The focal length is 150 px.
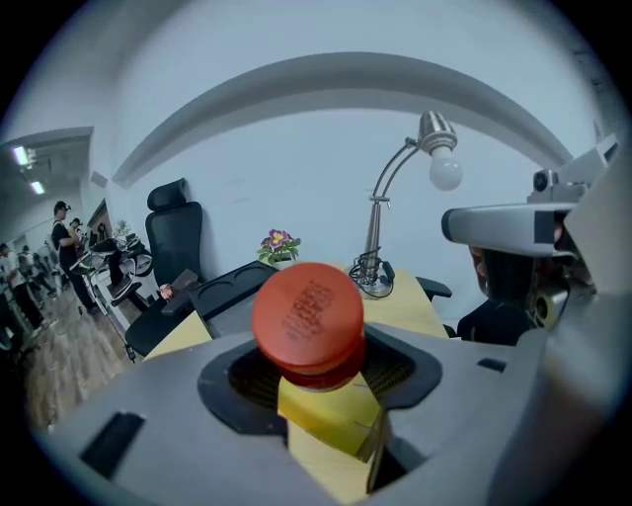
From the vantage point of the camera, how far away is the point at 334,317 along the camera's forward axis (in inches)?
2.42

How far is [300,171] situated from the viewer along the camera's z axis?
0.616 m

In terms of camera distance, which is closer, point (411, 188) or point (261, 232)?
point (411, 188)

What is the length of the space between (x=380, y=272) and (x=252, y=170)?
2.375 ft

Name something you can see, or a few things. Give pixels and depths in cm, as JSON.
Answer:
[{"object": "lamp", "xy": [434, 151], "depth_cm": 15.6}, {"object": "wall", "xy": [297, 149], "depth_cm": 57.9}]

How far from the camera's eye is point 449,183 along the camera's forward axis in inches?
5.97

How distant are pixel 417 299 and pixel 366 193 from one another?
18.19 inches

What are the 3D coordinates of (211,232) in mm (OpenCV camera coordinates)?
(-669, -120, 823)

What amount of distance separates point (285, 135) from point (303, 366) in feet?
2.531

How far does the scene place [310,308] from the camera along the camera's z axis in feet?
0.203

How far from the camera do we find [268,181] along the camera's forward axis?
0.655 m

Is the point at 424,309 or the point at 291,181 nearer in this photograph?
the point at 424,309

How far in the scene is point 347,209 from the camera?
64.1 cm

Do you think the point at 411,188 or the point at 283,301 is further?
the point at 411,188

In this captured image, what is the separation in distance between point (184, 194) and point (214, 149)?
1.244 ft

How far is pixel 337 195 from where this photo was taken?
0.628 metres

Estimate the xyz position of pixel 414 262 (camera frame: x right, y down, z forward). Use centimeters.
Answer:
(46.3, 5.1, 64.3)

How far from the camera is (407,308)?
0.342m
